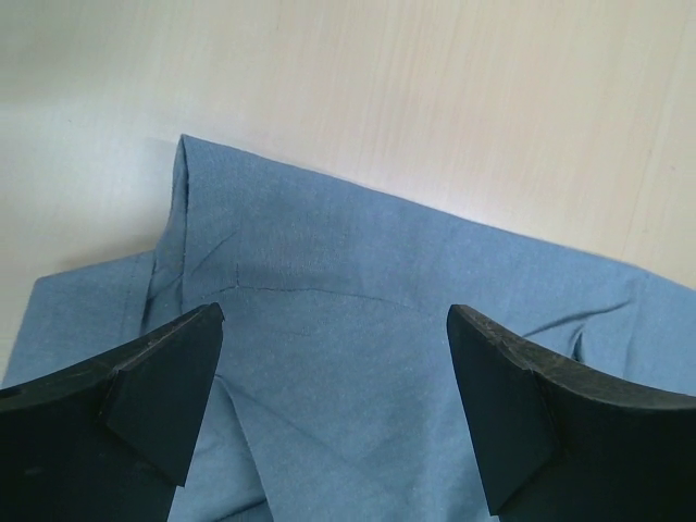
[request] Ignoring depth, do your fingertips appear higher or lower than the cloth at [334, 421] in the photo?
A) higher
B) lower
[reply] A
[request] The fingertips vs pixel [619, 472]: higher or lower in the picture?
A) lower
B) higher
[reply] B
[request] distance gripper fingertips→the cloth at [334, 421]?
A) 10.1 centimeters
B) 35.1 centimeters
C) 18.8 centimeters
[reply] A
